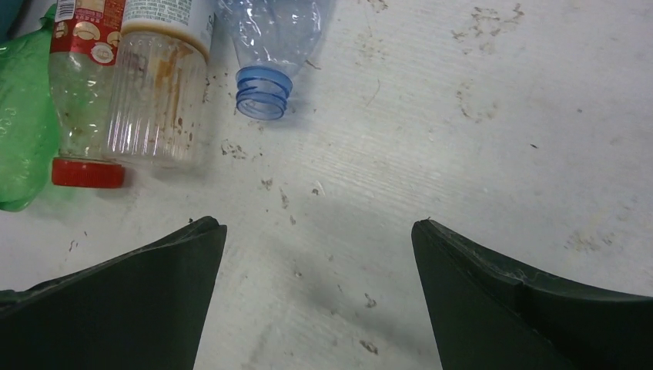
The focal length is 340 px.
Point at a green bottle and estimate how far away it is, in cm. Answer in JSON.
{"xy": [28, 116], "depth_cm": 22.9}
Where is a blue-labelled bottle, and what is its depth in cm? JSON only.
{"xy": [275, 26], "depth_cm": 19.3}
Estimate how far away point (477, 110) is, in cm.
18.3
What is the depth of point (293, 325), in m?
0.20
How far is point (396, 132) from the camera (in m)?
0.19
